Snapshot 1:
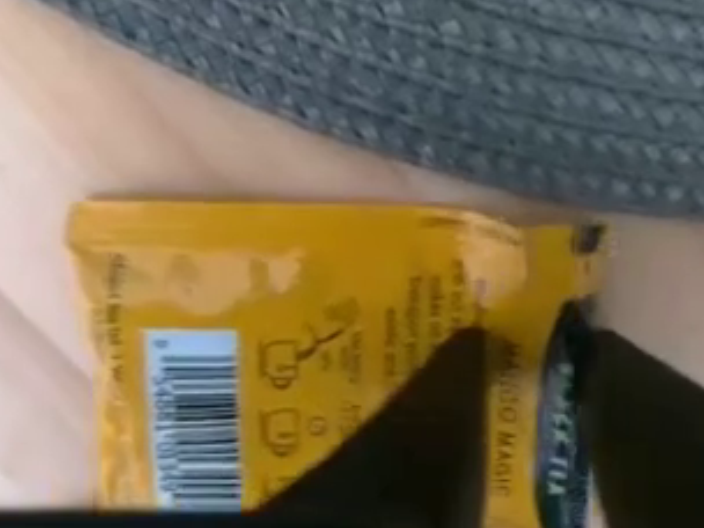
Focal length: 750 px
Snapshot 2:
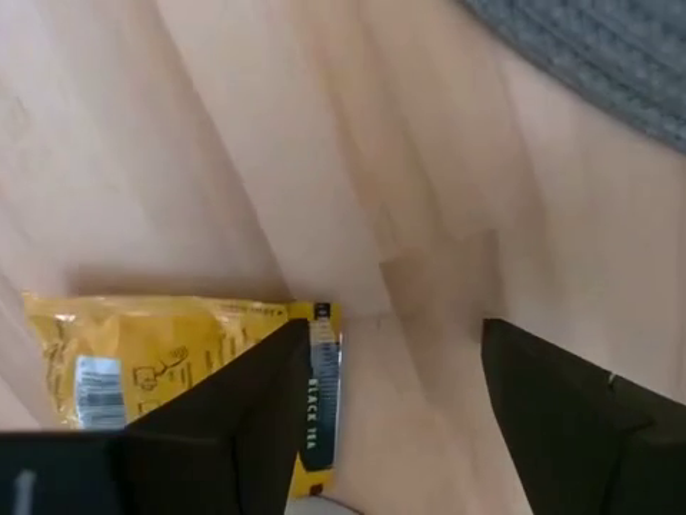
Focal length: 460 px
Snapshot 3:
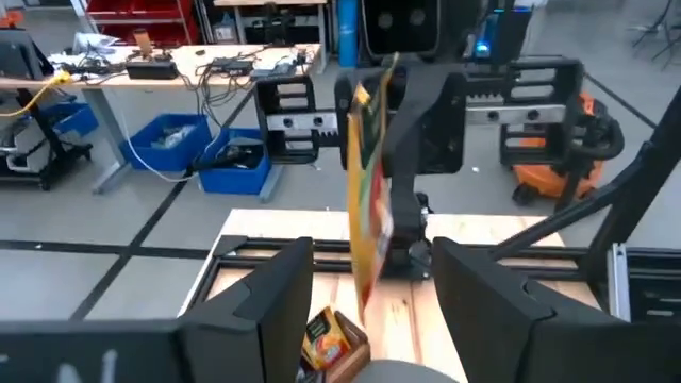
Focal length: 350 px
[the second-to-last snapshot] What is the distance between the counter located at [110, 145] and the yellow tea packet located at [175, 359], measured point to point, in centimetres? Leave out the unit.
5.0
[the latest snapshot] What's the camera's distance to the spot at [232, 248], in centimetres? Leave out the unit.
72.7
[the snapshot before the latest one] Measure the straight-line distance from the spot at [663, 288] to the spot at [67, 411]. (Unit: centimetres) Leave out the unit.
14.5
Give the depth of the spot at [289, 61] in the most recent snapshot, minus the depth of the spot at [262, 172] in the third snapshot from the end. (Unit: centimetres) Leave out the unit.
186.4
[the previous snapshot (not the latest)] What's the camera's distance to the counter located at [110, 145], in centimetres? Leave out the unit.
10.0
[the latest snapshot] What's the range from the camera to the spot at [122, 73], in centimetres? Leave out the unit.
195.0
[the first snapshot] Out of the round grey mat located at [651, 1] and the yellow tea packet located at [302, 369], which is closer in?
round grey mat
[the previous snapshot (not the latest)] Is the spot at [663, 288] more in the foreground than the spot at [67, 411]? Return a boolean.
true
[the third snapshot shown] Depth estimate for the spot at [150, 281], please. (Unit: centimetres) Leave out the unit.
176.6
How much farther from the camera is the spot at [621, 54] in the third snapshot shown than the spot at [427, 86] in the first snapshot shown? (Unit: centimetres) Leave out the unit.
405.0
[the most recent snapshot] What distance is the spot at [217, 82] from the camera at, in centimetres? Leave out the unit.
180.4
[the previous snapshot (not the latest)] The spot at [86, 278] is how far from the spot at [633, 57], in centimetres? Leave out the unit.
12.6
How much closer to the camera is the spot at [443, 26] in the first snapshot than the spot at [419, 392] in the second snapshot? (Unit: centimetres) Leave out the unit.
2.9
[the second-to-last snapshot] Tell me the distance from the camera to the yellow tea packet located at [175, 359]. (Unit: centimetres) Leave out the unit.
11.0
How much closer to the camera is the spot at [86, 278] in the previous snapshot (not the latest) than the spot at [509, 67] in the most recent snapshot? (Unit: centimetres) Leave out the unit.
7.5
